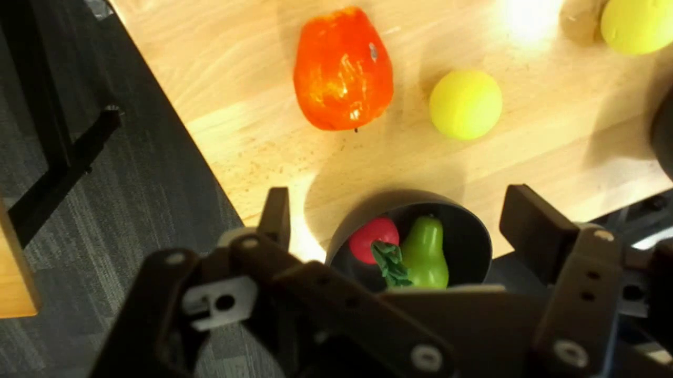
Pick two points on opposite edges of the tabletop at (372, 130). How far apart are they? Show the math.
Real size ≈ 45.1 cm
Opposite edges: (188, 130), (649, 130)
Size in the image = 649 − 188 = 461 px
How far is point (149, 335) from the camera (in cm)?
7.8
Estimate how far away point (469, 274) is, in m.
0.407
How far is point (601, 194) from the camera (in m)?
0.422
